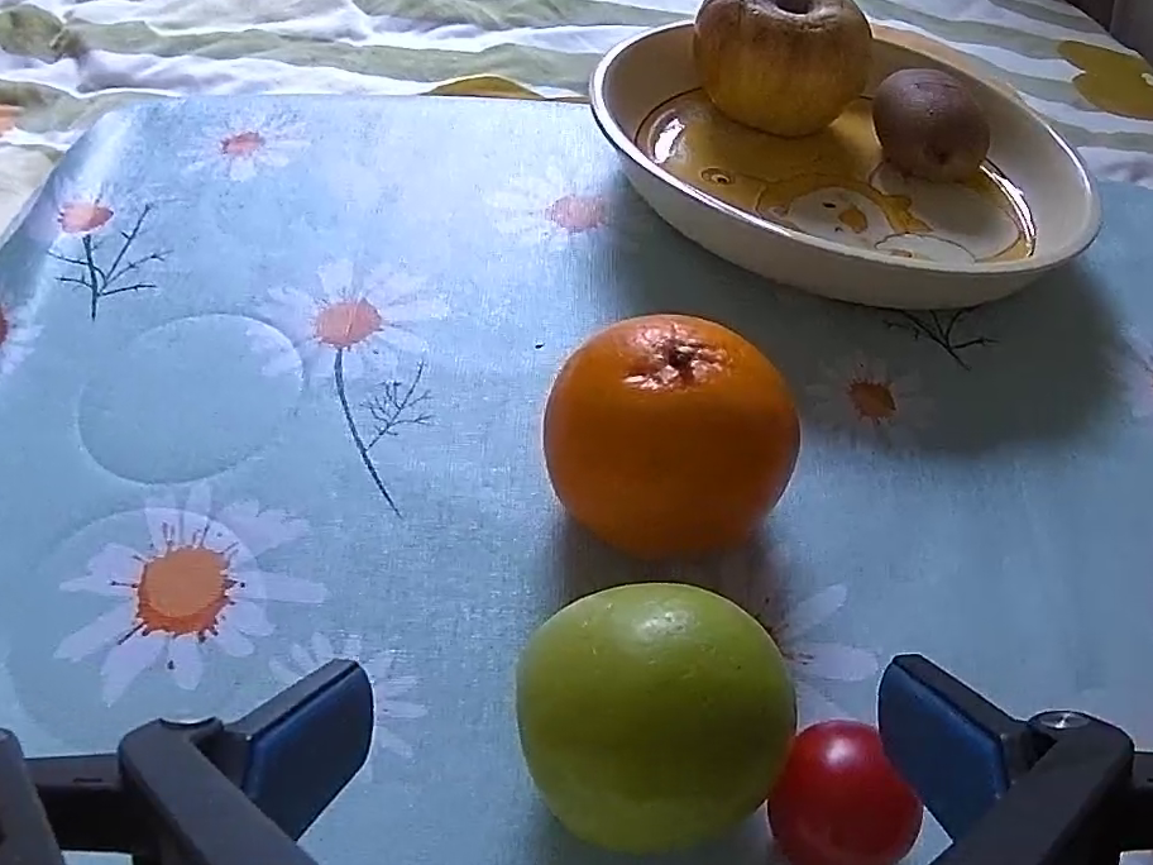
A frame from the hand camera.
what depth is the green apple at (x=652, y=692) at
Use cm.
Roughly 15.0 centimetres from the viewpoint.
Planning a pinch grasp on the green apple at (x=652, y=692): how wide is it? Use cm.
About 4.8 centimetres, judging by the image.
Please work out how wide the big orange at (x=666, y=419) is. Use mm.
My estimate is 59 millimetres.
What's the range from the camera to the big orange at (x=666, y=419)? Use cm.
20.2 centimetres from the camera.
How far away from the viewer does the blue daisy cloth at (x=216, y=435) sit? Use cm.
24.3 centimetres or so.
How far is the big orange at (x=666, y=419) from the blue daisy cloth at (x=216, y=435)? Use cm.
Close to 12.8 centimetres.
